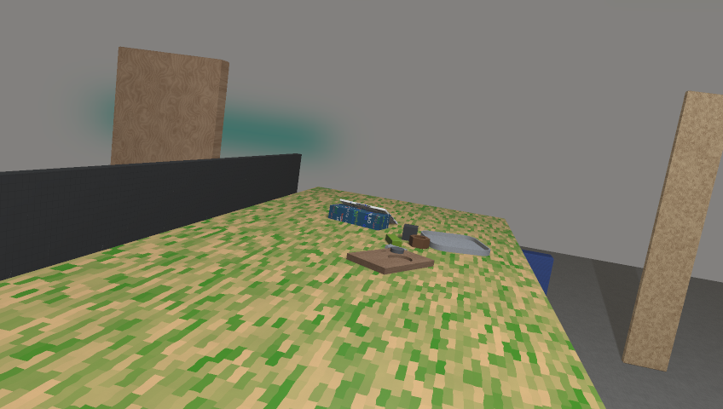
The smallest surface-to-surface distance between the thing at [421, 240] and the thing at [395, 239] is 2.7 cm.
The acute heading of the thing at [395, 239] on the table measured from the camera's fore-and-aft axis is 11 deg.
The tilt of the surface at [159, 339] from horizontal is 0 deg.
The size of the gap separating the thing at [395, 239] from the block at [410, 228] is 3.1 cm.
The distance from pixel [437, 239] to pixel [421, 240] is 12.7 cm.
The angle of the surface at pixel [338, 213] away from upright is 0 deg.
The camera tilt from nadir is 81 deg.
